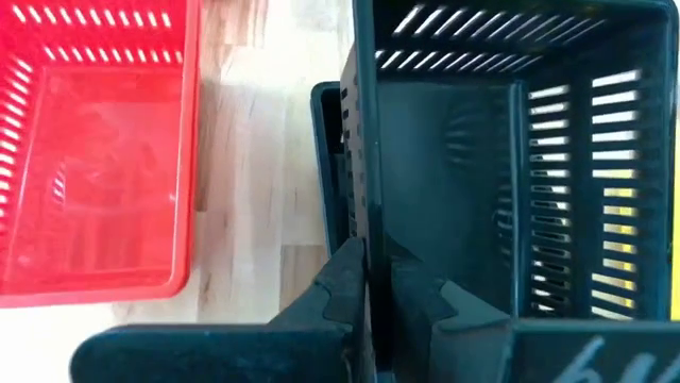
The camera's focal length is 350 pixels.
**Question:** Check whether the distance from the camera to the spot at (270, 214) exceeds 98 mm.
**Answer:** Yes

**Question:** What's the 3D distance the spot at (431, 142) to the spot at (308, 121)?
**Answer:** I get 91 mm.

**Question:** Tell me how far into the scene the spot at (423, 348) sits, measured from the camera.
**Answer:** I'd estimate 63 mm.

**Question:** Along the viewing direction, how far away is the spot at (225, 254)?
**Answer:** Roughly 201 mm.

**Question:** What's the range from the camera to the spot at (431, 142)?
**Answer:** Looks like 179 mm.

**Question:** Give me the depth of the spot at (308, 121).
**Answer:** About 234 mm.

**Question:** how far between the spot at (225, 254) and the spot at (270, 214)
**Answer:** Around 35 mm.

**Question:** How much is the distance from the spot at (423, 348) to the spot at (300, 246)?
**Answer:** Looks like 151 mm.

